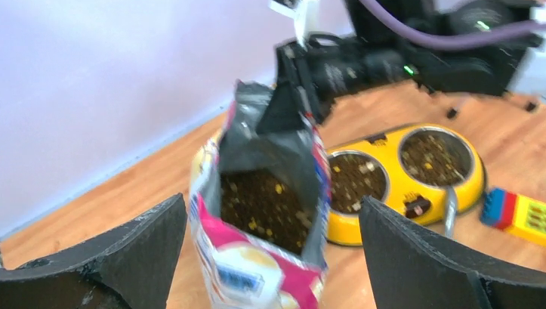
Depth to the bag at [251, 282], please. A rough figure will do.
303 millimeters

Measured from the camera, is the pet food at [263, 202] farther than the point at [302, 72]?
Yes

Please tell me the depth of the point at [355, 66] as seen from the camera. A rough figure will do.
327 millimeters

